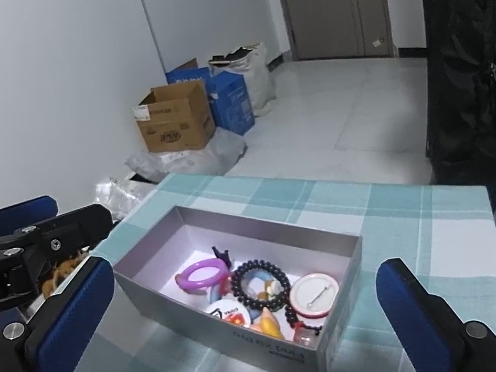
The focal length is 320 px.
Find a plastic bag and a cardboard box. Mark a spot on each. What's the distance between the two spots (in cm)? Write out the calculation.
Plastic bag: at (224, 147), depth ≈ 129.0 cm
Cardboard box: at (175, 118), depth ≈ 118.6 cm
Gap in the image plane ≈ 20.8 cm
Depth gap = 129.0 − 118.6 = 10.4 cm
Total distance = √(gap in the image plane² + depth gap²) = √(20.8² + 10.4²) = 23.3 cm
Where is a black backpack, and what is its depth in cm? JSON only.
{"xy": [481, 66], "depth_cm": 32.4}
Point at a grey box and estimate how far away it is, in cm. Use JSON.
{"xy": [183, 237], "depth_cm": 31.8}
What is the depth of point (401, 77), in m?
1.795
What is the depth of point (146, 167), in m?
1.235
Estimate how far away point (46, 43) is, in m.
0.906
